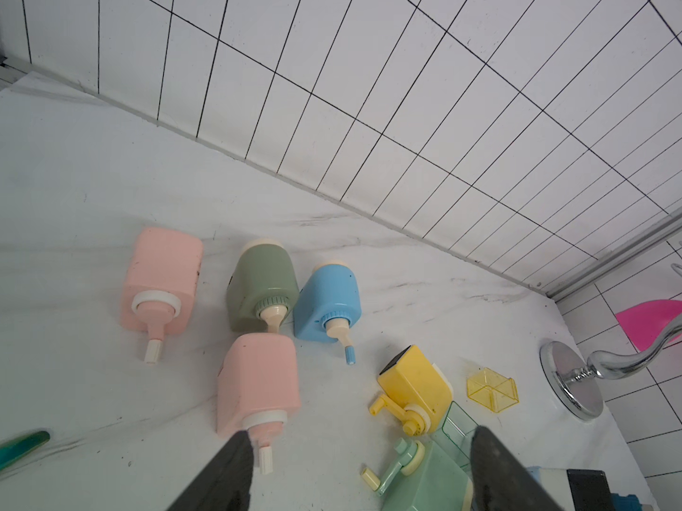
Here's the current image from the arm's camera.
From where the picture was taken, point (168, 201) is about 404 mm away.
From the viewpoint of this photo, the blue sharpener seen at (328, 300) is 340 mm away.
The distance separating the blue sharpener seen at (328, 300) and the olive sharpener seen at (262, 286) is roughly 72 mm.
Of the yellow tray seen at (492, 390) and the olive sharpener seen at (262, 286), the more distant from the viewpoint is the yellow tray.
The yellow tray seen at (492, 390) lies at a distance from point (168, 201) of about 502 mm.
